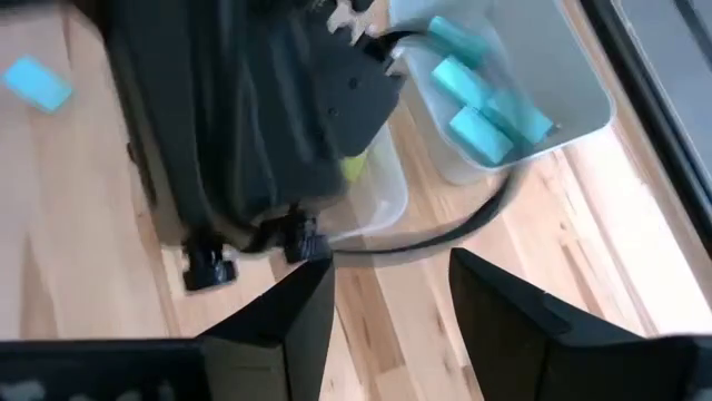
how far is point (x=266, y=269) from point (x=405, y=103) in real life 21.2 cm
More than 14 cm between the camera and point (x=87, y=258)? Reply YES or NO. YES
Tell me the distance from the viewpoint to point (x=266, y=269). 32.6 cm
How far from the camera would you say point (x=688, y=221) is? 36.2 cm
